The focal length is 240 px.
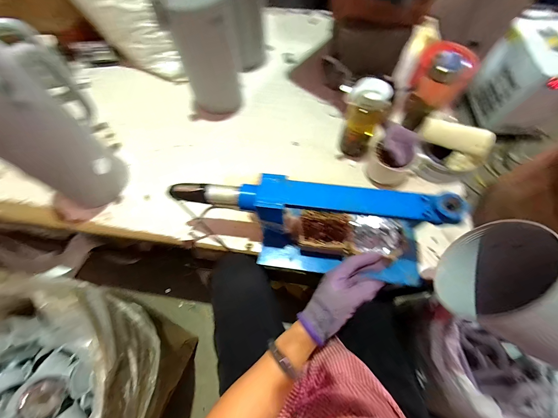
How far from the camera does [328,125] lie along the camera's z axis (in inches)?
28.18

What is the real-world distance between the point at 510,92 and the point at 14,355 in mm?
2546

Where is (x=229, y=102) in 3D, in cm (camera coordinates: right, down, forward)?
(-14.7, -31.8, 72.7)

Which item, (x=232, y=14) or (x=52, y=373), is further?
(x=52, y=373)

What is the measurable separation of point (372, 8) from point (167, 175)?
0.661 meters

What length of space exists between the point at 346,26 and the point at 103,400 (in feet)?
3.660

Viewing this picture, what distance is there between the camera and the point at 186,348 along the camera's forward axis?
0.961 metres

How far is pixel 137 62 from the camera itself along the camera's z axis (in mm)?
832

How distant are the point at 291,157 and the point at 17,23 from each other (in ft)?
2.127

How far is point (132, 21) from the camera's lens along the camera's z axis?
73.8cm

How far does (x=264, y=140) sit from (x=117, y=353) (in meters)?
0.680

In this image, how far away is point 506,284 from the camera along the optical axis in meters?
0.478

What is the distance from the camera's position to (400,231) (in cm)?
53.2

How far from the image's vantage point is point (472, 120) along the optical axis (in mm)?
1635

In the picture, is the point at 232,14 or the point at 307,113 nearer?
the point at 232,14

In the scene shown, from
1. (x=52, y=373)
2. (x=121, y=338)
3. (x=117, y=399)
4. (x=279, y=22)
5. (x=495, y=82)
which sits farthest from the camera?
(x=495, y=82)

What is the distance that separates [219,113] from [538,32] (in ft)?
5.223

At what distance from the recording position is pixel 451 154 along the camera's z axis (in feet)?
2.011

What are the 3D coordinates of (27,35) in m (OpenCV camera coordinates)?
(-0.528, -0.364, 0.508)

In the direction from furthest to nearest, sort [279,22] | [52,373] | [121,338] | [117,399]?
[279,22]
[52,373]
[121,338]
[117,399]

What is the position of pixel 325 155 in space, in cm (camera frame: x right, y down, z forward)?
(13.3, -15.3, 69.2)

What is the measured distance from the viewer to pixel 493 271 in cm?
47.9

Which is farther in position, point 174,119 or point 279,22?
point 279,22
